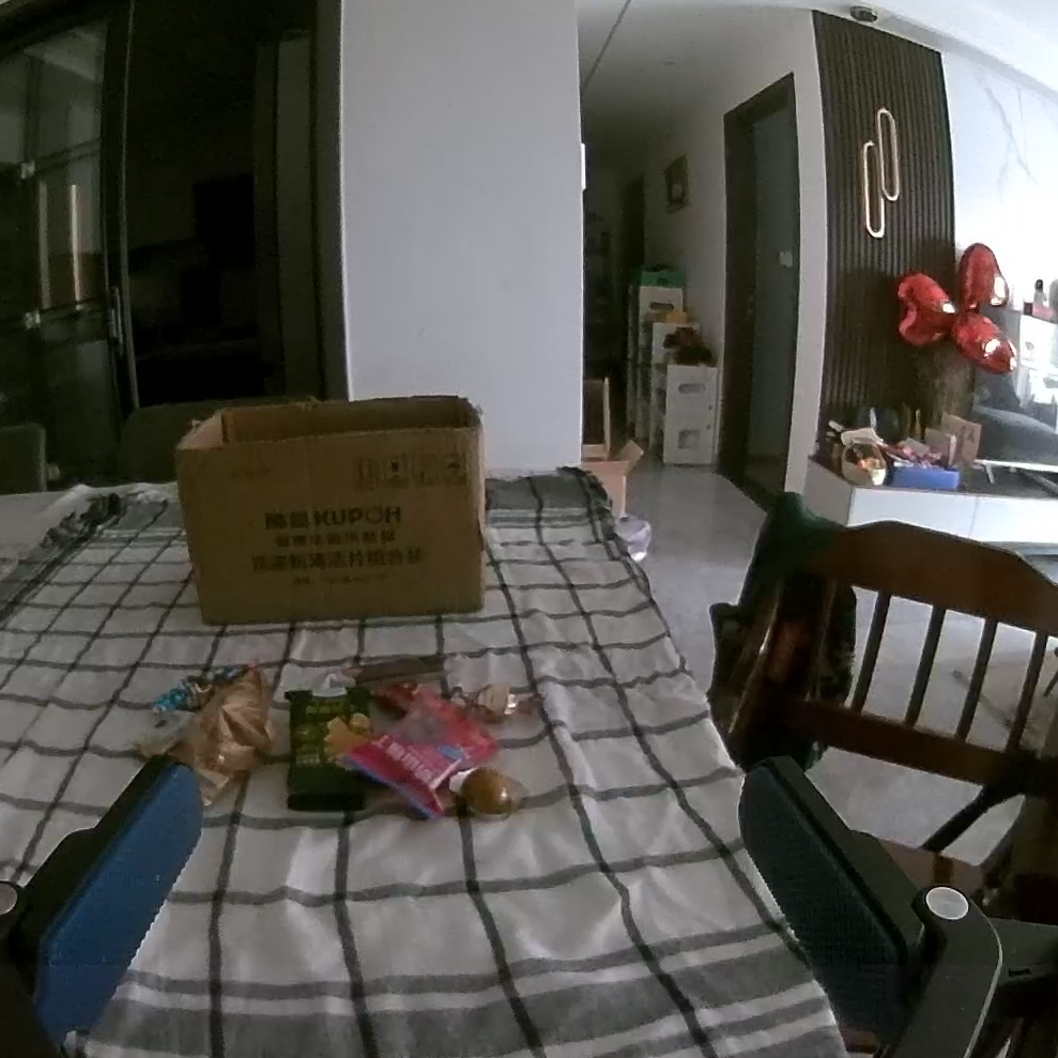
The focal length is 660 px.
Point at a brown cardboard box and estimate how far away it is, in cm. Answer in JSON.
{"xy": [315, 509], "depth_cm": 47.6}
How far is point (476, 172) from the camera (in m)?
1.408
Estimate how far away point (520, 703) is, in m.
0.401
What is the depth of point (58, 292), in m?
1.613
